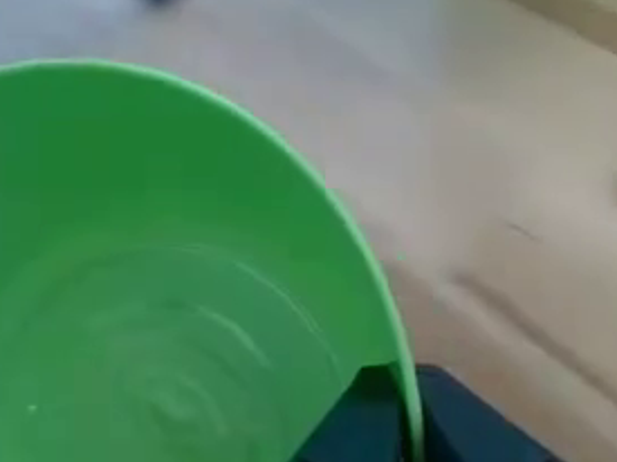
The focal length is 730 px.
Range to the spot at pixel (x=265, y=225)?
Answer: about 12.5 cm
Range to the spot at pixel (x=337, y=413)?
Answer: about 8.4 cm
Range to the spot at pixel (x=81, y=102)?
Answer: about 12.3 cm
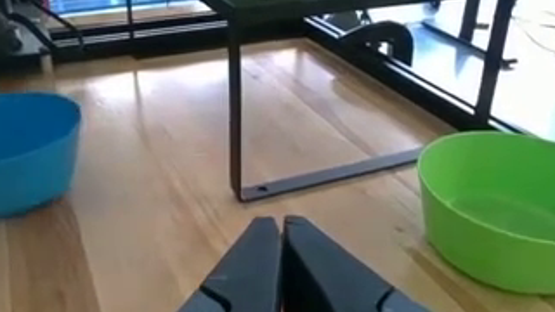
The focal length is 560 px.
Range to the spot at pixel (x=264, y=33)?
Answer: about 69.9 cm
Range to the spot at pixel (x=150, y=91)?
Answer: about 54.7 cm
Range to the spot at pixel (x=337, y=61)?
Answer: about 63.7 cm
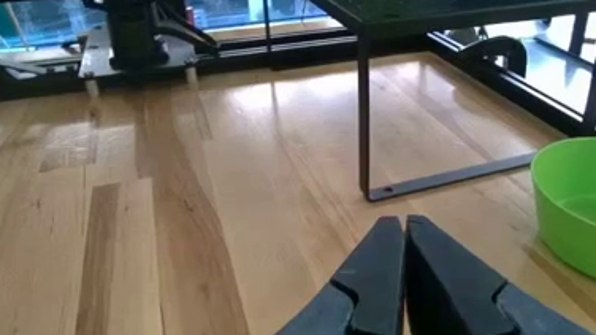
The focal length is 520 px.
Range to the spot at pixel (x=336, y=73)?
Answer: about 62.4 cm
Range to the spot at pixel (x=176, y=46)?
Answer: about 65.0 cm
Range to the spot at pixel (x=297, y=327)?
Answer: about 6.2 cm
